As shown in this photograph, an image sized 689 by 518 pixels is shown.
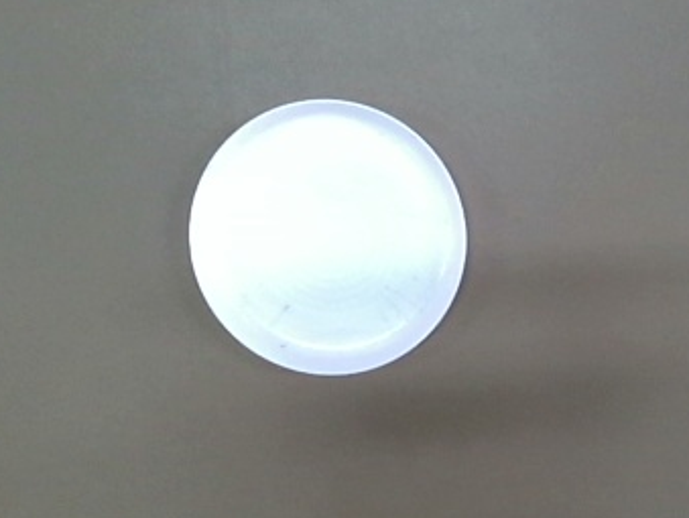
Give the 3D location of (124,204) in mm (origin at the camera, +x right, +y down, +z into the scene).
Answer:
(-149, -37, 562)

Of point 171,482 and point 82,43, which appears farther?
point 171,482

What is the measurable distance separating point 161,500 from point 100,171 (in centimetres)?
24.3

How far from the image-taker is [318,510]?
58.1 cm

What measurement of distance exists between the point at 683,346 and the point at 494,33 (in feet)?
0.831

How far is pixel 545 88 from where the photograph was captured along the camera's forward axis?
521mm

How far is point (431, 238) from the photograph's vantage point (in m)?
0.540

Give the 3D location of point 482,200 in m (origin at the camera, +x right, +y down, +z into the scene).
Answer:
(0.095, -0.040, 0.536)

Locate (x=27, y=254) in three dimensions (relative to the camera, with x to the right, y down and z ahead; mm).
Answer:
(-219, -2, 575)

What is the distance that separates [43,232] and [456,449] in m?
0.328

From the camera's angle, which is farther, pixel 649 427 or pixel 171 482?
pixel 171 482

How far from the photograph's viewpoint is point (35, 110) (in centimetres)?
56.0

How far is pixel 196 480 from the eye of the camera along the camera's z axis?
0.587 metres

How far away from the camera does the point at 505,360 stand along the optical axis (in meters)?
0.550

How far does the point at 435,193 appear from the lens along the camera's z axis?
531 millimetres

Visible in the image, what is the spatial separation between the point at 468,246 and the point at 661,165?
0.142 metres

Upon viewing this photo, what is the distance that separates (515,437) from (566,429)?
0.123 ft

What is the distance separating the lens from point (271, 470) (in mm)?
580

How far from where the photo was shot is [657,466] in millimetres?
548

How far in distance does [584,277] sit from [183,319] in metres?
0.283
